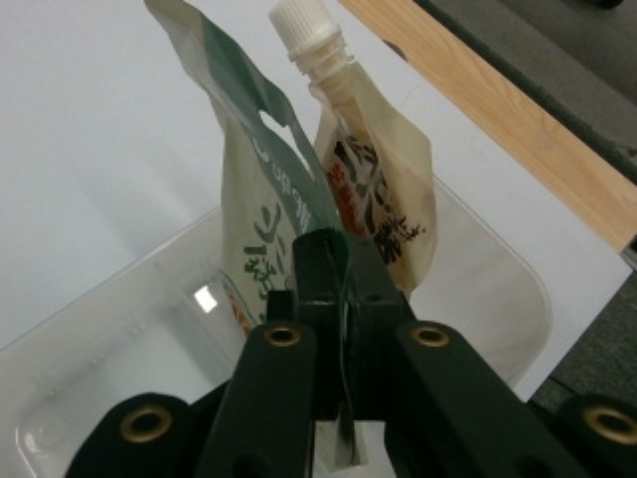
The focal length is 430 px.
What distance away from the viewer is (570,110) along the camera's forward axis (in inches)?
50.16

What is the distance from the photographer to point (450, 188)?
320 mm

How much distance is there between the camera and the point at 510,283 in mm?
210

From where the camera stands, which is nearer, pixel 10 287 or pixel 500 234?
pixel 10 287

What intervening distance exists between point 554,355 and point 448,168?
14.3 centimetres

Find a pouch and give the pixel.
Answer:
[263, 200]

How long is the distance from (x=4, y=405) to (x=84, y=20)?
10.95 inches

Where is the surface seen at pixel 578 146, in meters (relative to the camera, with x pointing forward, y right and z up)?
(0.384, 0.222, 0.080)

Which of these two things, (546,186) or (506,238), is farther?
(546,186)

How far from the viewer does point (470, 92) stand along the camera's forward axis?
38.7 centimetres

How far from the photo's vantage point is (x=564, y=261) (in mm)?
310

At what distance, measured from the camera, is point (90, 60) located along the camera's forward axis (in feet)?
1.00

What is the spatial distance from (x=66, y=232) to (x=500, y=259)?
24.1cm

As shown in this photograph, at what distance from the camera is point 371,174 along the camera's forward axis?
127 mm

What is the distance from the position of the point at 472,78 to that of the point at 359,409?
38.4 cm

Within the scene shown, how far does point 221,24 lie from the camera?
13.53 inches

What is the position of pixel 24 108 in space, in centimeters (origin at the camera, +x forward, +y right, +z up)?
(28.0, -19.9, 8.9)

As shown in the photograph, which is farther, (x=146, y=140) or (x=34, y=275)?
(x=146, y=140)
